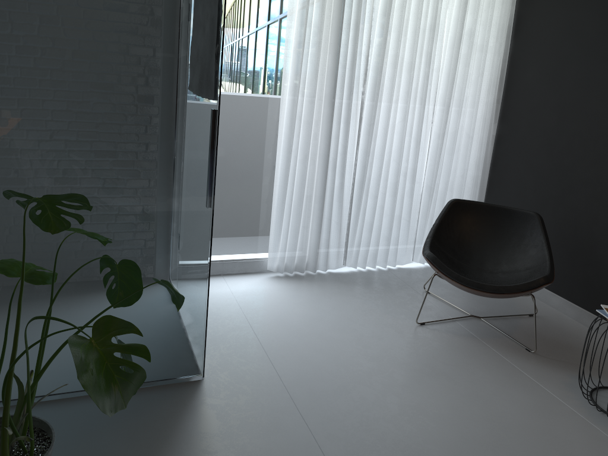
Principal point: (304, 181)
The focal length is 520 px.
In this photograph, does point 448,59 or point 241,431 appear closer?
point 241,431

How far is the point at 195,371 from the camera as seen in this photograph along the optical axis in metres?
2.47

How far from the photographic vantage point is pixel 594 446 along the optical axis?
227cm

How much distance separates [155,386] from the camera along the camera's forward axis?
2.40 meters

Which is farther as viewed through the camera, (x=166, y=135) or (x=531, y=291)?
(x=531, y=291)

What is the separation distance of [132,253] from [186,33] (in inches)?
37.2

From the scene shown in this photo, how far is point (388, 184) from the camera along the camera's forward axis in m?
4.00

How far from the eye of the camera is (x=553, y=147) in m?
3.69

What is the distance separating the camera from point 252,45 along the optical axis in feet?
11.4

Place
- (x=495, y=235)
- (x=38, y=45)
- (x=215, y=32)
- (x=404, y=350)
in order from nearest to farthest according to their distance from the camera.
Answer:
(x=38, y=45) < (x=215, y=32) < (x=404, y=350) < (x=495, y=235)

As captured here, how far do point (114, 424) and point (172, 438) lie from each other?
10.1 inches

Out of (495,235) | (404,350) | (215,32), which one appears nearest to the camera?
(215,32)

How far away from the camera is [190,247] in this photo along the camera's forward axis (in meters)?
2.32

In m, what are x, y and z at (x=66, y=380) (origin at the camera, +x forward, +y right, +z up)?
(2.25, -1.02, -0.85)

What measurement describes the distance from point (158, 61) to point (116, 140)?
14.1 inches

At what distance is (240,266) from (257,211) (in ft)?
1.34

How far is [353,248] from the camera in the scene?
13.0 feet

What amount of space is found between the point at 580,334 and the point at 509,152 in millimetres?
1421

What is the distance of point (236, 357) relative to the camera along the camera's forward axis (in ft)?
8.85

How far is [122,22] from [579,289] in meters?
3.21

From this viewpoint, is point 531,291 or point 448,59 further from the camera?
point 448,59

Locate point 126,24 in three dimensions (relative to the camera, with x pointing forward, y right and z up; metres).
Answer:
(2.01, -0.68, 0.60)

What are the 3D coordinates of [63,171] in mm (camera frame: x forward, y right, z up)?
(2055, -941, 36)
